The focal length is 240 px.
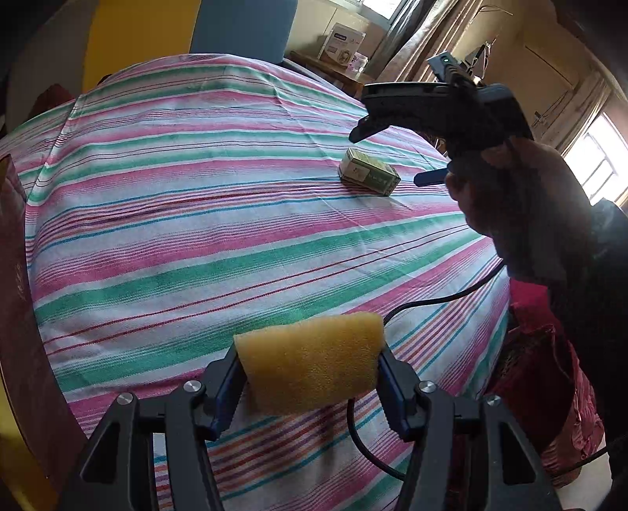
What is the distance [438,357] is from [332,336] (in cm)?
13.7

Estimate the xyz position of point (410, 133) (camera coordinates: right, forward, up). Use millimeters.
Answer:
(278, 603, 360)

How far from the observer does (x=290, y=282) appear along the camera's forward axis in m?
0.16

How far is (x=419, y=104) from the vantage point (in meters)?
0.14

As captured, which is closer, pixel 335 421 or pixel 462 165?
pixel 335 421

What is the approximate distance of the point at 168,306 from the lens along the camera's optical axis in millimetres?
119

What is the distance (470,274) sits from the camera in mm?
276

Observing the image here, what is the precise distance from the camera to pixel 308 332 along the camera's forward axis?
3.73 inches

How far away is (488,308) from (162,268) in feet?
1.13

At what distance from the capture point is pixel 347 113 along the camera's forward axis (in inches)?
18.19

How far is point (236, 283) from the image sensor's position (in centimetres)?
14.8

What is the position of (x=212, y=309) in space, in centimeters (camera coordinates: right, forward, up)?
(-5.9, 13.0, -3.1)

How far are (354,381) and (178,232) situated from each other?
146mm

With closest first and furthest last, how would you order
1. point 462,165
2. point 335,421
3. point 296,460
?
point 296,460
point 335,421
point 462,165

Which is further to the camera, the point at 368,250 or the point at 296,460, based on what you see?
the point at 368,250

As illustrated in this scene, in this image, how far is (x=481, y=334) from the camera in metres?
0.21

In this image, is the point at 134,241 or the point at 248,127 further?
the point at 248,127

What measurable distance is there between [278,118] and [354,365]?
1.145 ft

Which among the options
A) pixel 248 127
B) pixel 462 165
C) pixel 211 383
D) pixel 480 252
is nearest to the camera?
pixel 211 383

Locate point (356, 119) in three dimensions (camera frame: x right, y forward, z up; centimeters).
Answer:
(9.3, 45.9, 29.4)

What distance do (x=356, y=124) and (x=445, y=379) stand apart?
0.46 m

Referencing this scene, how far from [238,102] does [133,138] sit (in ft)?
0.58

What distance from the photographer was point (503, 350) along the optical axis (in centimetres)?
22.7
